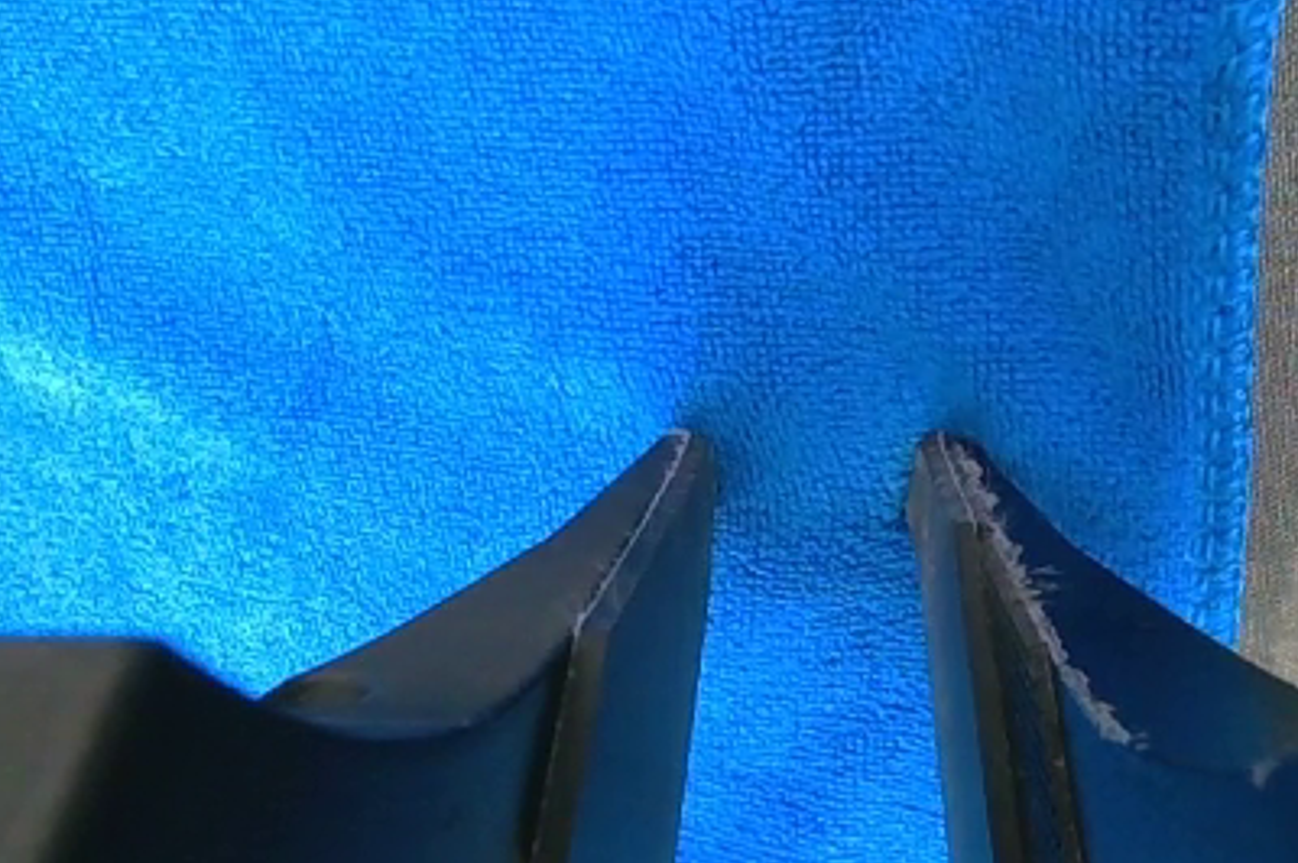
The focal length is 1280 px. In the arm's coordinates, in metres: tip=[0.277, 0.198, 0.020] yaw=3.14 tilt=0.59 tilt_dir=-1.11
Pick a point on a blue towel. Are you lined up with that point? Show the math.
Blue towel: at (322, 137)
Going straight down, the gripper lands at: (828, 453)
Offset right in the image ~ -0.063 m
Offset up in the image ~ 0.036 m
Image right, in the arm's axes = (cos(yaw), sin(yaw)) = (cos(3.14), sin(3.14)) = (-1.000, 0.002)
Image up, in the arm's axes = (-sin(yaw), cos(yaw)) = (-0.002, -1.000)
Move = offset right * image right + offset up * image up = -0.063 * (-1.000, 0.002) + 0.036 * (-0.002, -1.000) = (0.063, -0.036) m
New position = tip + move = (0.277, 0.198) + (0.063, -0.036) = (0.340, 0.162) m
Length of the move = sqrt(0.063**2 + (-0.036)**2) = 0.073 m
Lined up (within 0.02 m)? 0.073 >= 0.02, so no
